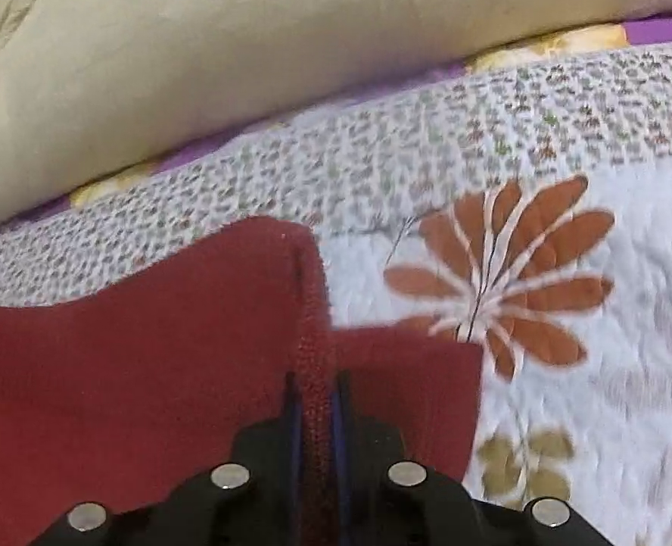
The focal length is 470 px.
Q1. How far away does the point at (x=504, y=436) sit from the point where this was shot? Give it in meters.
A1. 0.229 m from the camera.

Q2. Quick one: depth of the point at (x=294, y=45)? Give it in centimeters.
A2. Depth: 41.6 cm.

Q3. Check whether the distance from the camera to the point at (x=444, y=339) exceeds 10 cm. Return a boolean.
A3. True

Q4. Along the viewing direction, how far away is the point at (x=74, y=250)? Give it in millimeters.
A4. Estimated at 517 mm.

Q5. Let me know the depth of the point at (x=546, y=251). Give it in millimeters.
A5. About 272 mm from the camera.

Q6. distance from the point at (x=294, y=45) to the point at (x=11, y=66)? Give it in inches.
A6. Best guess: 17.8 in.

